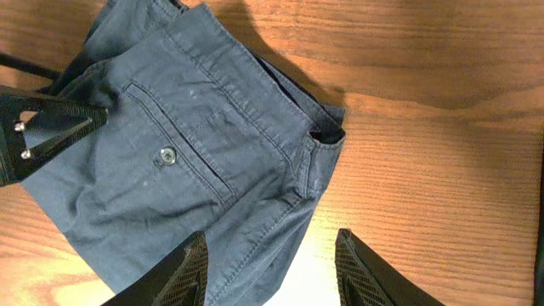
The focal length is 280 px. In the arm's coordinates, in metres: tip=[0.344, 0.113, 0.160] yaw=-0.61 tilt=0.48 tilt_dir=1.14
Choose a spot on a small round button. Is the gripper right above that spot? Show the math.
Small round button: at (167, 155)
Going straight down, the gripper lands at: (284, 202)
Gap right in the picture ≈ -0.108 m
Gap up in the picture ≈ 0.038 m
Picture right, in the arm's axes = (cos(yaw), sin(yaw)) = (cos(-0.61), sin(-0.61)) = (0.820, -0.573)
Picture up, in the arm's axes = (-sin(yaw), cos(yaw)) = (0.573, 0.820)
Move = gap right × picture right + gap up × picture up = -0.108 × (0.820, -0.573) + 0.038 × (0.573, 0.820) = (-0.067, 0.093) m
Goal = tip + move = (0.344, 0.113) + (-0.067, 0.093) = (0.277, 0.206) m
Length of the move = √((-0.067)² + 0.093²) = 0.115 m
Lined up (within 0.02 m)? 0.115 ≥ 0.02, so no
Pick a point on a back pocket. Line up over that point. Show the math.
Back pocket: at (184, 145)
Going straight down, the gripper lands at: (284, 202)
Gap right in the picture ≈ -0.092 m
Gap up in the picture ≈ 0.047 m
Picture right, in the arm's axes = (cos(yaw), sin(yaw)) = (cos(-0.61), sin(-0.61)) = (0.820, -0.573)
Picture up, in the arm's axes = (-sin(yaw), cos(yaw)) = (0.573, 0.820)
Move = gap right × picture right + gap up × picture up = -0.092 × (0.820, -0.573) + 0.047 × (0.573, 0.820) = (-0.049, 0.091) m
Goal = tip + move = (0.344, 0.113) + (-0.049, 0.091) = (0.295, 0.204) m
Length of the move = √((-0.049)² + 0.091²) = 0.103 m
Lined up to begin with (within 0.02 m)? 0.103 ≥ 0.02, so no
